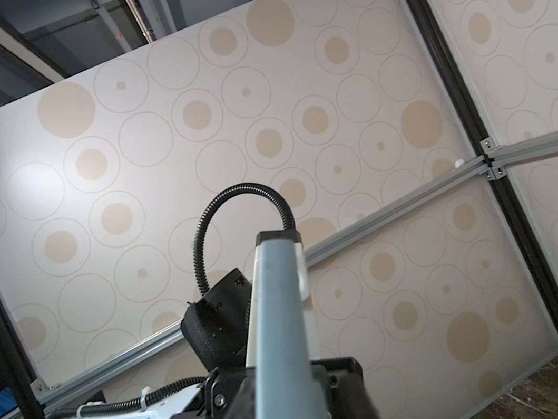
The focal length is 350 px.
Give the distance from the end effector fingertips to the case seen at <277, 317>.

The case seen at <277, 317> lies roughly 2.9cm from the fingertips.

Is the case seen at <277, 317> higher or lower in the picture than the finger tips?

In the picture, the case seen at <277, 317> appears higher than the finger tips.

